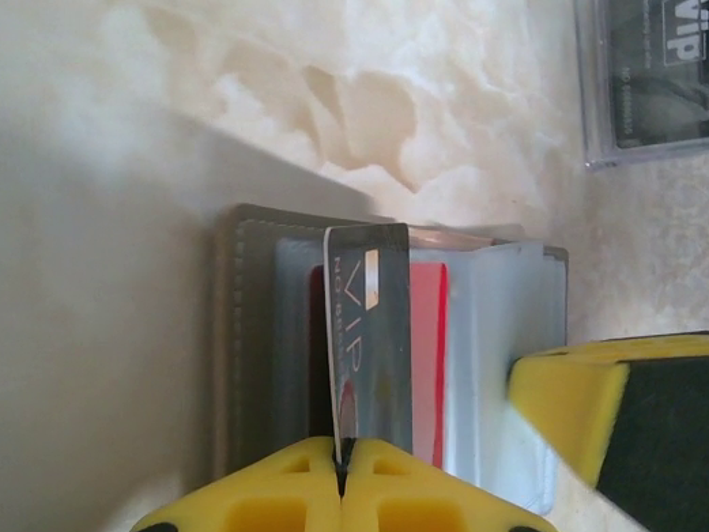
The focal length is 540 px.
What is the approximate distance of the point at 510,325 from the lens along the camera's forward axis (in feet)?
0.584

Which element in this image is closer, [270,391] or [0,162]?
[0,162]

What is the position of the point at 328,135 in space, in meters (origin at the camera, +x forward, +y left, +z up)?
(0.123, 0.006, 0.030)

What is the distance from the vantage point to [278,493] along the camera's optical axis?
7.0cm

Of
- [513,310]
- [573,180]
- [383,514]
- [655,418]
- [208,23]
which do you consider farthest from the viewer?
[573,180]

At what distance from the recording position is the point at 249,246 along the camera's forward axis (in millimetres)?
106

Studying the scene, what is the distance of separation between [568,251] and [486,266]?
0.250 ft

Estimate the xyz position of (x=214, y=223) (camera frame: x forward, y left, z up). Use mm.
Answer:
(102, 27, 8)

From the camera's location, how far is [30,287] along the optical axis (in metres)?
0.079

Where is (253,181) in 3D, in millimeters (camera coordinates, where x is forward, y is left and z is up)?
(108, 20, 17)

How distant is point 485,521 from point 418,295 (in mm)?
76

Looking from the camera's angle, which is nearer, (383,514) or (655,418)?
(383,514)

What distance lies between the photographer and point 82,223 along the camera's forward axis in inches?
3.31

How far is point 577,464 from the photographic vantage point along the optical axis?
14.7 cm

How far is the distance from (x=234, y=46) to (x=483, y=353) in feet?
0.363

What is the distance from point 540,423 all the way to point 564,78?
13.5cm

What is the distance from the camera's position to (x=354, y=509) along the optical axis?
0.067 metres

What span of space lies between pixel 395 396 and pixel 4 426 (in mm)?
75

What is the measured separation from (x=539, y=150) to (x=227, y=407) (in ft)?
0.500

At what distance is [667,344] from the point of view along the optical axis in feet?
0.545

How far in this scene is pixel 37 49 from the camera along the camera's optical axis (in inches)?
3.10

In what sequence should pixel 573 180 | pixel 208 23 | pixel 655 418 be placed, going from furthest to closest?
pixel 573 180 > pixel 655 418 > pixel 208 23
